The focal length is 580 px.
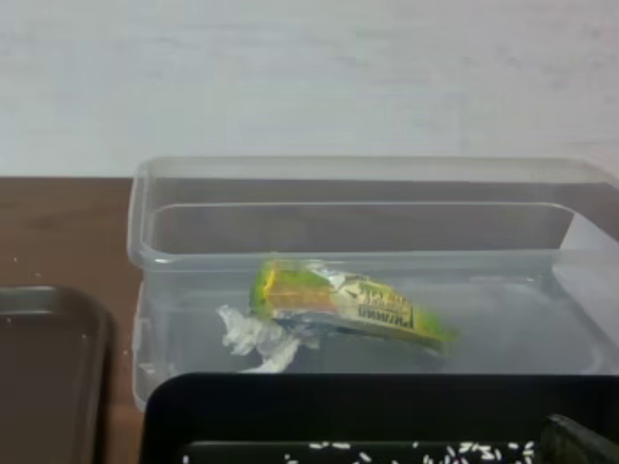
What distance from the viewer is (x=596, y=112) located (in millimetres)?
658

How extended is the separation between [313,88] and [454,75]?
0.467 ft

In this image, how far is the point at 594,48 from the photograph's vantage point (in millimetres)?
624

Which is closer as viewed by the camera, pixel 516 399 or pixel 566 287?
pixel 516 399

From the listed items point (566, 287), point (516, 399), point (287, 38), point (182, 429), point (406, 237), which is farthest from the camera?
point (287, 38)

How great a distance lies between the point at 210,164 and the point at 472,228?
19.8cm

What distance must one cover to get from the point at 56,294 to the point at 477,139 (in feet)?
1.527

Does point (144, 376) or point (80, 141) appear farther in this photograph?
point (80, 141)

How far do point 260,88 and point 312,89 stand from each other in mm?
52

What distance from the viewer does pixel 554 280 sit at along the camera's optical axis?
349 mm

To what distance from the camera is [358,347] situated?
0.342m

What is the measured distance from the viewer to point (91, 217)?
50.9 centimetres

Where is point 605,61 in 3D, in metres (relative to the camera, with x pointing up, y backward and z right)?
(0.172, -0.632, 0.296)

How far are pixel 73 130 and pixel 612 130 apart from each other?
0.572 metres

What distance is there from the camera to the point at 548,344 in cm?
38.6

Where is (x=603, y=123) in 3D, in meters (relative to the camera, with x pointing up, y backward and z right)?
(0.115, -0.665, 0.311)

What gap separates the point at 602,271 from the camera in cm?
34.2

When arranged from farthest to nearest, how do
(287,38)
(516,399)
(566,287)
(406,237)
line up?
1. (287,38)
2. (406,237)
3. (566,287)
4. (516,399)

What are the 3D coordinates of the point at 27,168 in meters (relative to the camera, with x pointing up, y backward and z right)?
(0.067, -0.571, -0.293)

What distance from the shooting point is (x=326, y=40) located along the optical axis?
0.570m

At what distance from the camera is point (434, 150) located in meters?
0.647

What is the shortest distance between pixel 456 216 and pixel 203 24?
29.6cm

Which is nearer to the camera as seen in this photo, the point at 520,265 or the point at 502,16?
the point at 520,265
